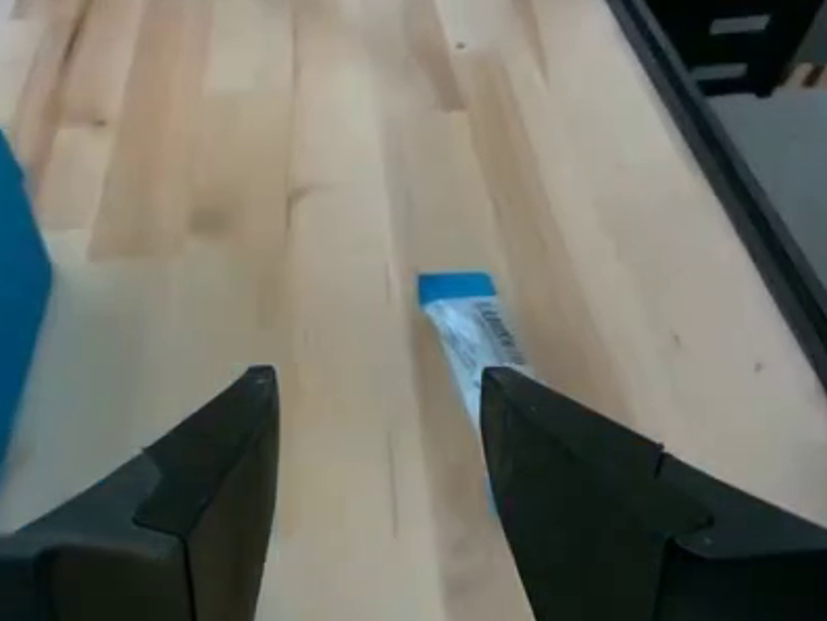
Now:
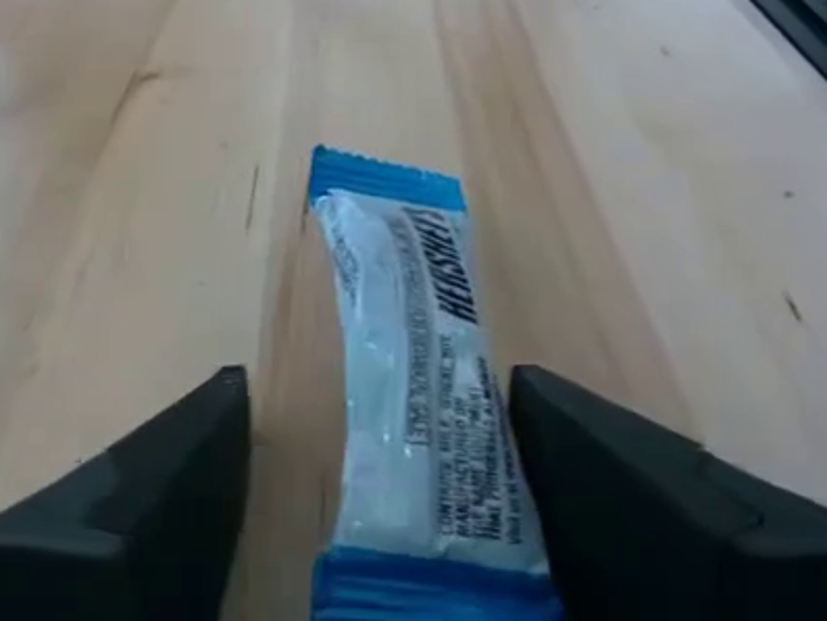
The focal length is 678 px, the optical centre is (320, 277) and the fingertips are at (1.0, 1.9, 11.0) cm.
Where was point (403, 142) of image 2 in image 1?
[466, 246]
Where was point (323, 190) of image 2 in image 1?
[432, 299]
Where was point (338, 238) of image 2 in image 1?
[456, 335]
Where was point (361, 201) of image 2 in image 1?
[454, 305]
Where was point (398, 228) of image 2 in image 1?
[478, 320]
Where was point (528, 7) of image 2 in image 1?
[531, 124]
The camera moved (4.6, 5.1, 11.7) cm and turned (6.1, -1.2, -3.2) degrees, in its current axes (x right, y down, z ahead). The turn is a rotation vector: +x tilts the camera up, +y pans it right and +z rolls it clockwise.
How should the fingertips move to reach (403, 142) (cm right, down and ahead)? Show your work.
In image 1: (466, 246)
Lens distortion: small
Without the rotation = (466, 246) rotated by (-6.1, 1.2, 3.2) degrees = (481, 327)
Shift in y = 327 - 142 = 185 px
Pixels from centre = 327 - 277 = 50 px
Depth = (focal length * move down - pixels from centre * move ahead) / shift = (678 * 5.1 - 50 * 11.7) / 185 = (3457.8 - 585) / 185 = 2872.8 / 185 = 15.5 cm
Right of the camera = (x - centre x) * depth / focal length = (403 - 320) * 15.5 / 678 = 1.9 cm
Down from the camera = (y - centre y) * depth / focal length = (142 - 277) * 15.5 / 678 = -3.1 cm
From the fingertips = (right, down, depth) - fingertips = (1.9, -3.1, 15.5) - (1.0, 1.9, 11.0) = (0.9, -5.0, 4.5) cm
Would the fingertips close on that exact spot? no
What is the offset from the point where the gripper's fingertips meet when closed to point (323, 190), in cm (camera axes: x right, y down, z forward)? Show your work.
In image 1: (432, 299)
Lens distortion: small
Without the rotation = (432, 299) rotated by (-6.1, 1.2, 3.2) degrees = (444, 379)
Shift in y = 379 - 190 = 189 px
Pixels from centre = 379 - 277 = 102 px
Depth = (focal length * move down - pixels from centre * move ahead) / shift = (678 * 5.1 - 102 * 11.7) / 189 = (3457.8 - 1193.4) / 189 = 2264.4 / 189 = 12.0 cm
Right of the camera = (x - centre x) * depth / focal length = (323 - 320) * 12.0 / 678 = 0.1 cm
Down from the camera = (y - centre y) * depth / focal length = (190 - 277) * 12.0 / 678 = -1.5 cm
From the fingertips = (right, down, depth) - fingertips = (0.1, -1.5, 12.0) - (1.0, 1.9, 11.0) = (-0.9, -3.4, 1.0) cm
Would the fingertips close on that exact spot? no
